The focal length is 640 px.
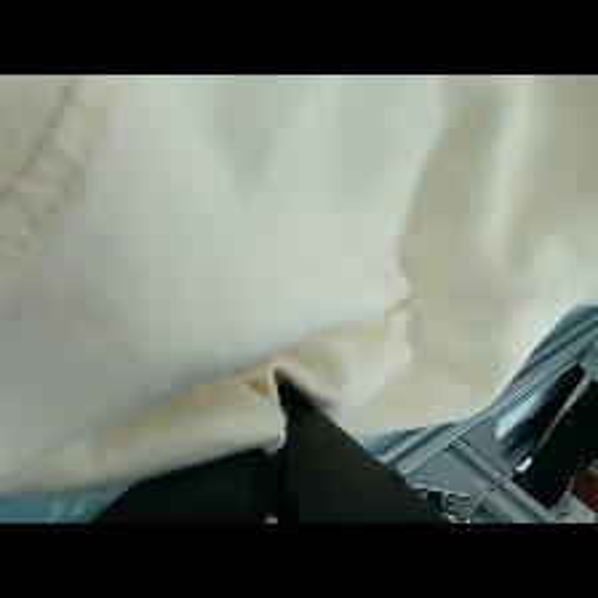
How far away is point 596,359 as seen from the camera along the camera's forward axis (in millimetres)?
397
